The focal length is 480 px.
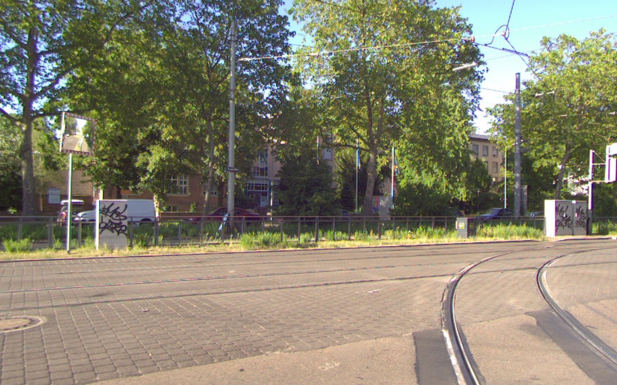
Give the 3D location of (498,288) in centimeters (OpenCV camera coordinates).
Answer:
(298, 146, 767)

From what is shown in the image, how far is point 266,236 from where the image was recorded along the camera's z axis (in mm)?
15386

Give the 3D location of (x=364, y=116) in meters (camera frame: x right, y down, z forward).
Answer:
(4.39, -5.80, 38.16)

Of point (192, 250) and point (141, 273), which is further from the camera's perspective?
point (192, 250)

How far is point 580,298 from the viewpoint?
23.8ft

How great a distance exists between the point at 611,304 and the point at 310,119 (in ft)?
82.4

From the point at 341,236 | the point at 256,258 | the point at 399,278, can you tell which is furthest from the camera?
the point at 341,236

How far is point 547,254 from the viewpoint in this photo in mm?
13294

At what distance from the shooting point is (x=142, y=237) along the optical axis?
534 inches

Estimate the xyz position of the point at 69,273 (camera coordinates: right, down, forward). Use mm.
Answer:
(-4198, 1366, 8127)

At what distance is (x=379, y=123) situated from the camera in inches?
1301

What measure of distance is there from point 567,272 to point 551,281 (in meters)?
1.39

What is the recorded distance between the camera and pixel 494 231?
19830 millimetres

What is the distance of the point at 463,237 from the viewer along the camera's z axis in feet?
60.2

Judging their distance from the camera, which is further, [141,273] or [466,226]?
[466,226]

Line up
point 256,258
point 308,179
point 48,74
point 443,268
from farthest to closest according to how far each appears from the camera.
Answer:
point 308,179
point 48,74
point 256,258
point 443,268

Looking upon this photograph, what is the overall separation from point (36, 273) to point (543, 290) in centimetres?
847

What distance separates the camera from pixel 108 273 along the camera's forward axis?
8199 millimetres

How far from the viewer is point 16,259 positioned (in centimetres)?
959

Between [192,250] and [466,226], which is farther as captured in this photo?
[466,226]

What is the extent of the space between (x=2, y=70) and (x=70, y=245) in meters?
16.9

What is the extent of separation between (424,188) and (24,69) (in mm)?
24039

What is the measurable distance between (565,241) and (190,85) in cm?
1838
